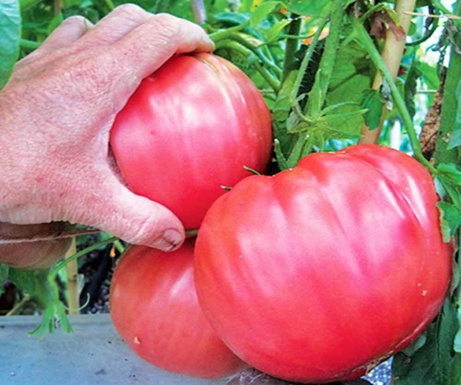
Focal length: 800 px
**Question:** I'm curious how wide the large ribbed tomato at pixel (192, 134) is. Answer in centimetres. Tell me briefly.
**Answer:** The width across the large ribbed tomato at pixel (192, 134) works out to 8.8 centimeters.

